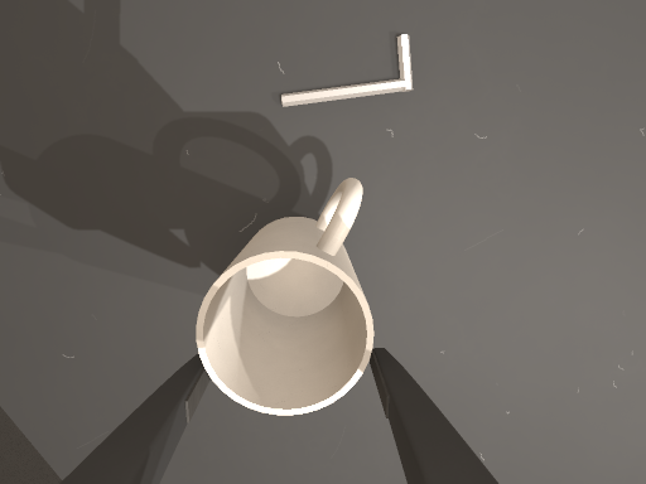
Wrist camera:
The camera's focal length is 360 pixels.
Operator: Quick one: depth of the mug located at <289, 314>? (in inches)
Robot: about 10.4 inches
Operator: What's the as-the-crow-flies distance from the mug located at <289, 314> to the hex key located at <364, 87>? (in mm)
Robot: about 164 millimeters
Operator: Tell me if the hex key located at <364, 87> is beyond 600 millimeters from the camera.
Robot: no
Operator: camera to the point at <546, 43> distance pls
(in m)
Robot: about 0.235 meters
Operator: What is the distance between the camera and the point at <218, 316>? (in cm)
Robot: about 18.1 centimeters
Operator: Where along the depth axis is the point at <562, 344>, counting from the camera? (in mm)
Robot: about 280 millimeters
